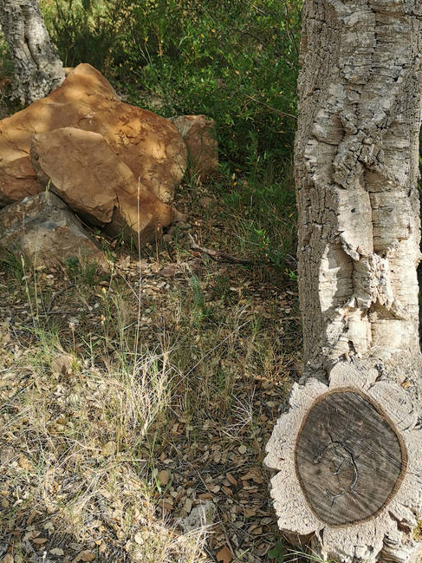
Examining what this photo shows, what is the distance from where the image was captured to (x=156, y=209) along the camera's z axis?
360 centimetres

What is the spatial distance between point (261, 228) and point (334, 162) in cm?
162

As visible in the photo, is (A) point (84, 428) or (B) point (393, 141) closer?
(B) point (393, 141)

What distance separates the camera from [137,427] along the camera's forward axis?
2.36 metres

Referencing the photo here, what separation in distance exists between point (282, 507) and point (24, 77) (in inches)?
173

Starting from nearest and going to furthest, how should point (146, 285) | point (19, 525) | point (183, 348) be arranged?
point (19, 525) → point (183, 348) → point (146, 285)

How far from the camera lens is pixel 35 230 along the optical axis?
3.32 metres

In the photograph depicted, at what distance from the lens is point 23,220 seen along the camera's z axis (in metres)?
3.35

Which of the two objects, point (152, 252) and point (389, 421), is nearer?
point (389, 421)

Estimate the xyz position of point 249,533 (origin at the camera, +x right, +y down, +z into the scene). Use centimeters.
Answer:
(13, 87, 205)

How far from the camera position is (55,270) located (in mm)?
3357

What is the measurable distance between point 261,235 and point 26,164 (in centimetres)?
168

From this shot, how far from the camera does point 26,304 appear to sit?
125 inches

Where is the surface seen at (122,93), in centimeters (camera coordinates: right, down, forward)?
(-90, -191, 559)

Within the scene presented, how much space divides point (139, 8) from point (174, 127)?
251cm

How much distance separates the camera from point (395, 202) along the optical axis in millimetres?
1853

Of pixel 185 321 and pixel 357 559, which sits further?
pixel 185 321

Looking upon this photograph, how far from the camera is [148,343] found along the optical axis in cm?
281

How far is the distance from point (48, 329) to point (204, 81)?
2.15m

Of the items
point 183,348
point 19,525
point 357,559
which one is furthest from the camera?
point 183,348

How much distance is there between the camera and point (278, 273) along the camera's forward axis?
3.21m

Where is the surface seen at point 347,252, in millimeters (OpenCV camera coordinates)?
(456, -100, 1872)

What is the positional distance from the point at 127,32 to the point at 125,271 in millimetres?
3609
